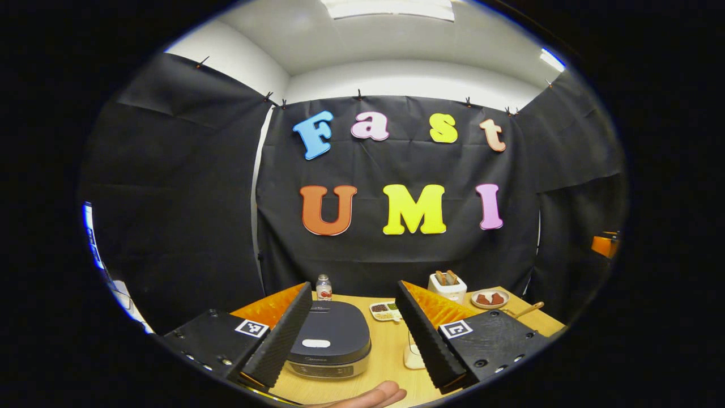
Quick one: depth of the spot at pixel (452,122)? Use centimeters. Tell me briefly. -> I'd estimate 91.4 centimetres.
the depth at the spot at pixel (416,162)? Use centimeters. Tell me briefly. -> The camera is 90.9 centimetres from the spot at pixel (416,162).
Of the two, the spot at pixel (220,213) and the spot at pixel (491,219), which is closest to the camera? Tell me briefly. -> The spot at pixel (220,213).
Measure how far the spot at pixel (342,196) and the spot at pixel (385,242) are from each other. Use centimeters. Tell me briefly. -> About 34.6 centimetres.
